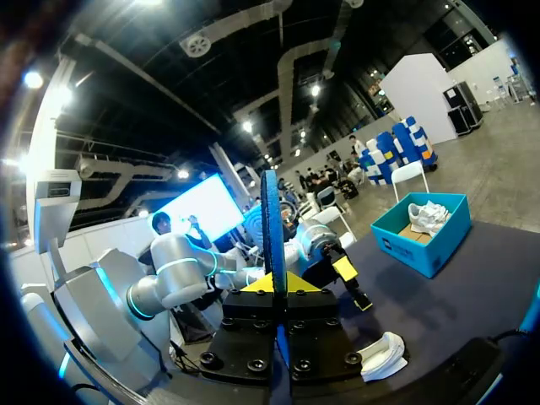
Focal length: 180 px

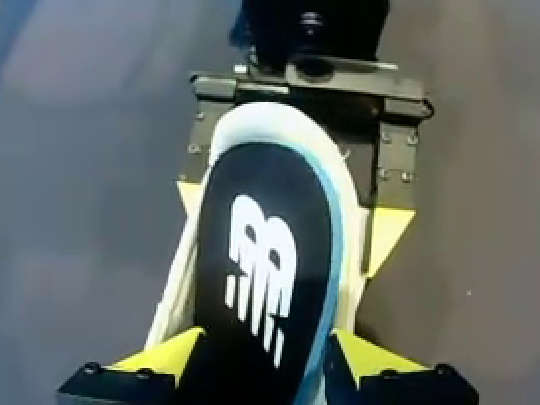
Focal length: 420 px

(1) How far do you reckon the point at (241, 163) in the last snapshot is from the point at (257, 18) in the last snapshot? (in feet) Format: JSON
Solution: {"value_ft": 0.3}
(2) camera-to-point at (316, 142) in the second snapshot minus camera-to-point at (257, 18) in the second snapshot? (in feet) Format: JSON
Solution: {"value_ft": -0.2}
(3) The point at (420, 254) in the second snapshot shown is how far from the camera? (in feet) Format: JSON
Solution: {"value_ft": 0.8}
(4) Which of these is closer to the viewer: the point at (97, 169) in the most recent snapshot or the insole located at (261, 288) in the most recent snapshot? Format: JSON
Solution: {"value": "insole located at (261, 288) in the most recent snapshot"}
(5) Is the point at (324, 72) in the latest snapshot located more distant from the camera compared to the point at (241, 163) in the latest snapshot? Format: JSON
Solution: {"value": true}
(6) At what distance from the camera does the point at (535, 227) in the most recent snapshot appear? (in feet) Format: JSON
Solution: {"value_ft": 0.7}
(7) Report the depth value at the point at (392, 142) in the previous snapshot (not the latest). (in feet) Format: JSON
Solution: {"value_ft": 11.2}
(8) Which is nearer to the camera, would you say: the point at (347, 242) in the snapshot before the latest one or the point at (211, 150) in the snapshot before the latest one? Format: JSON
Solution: {"value": "point at (347, 242) in the snapshot before the latest one"}
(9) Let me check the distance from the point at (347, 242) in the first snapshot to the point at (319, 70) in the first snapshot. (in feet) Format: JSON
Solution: {"value_ft": 18.8}
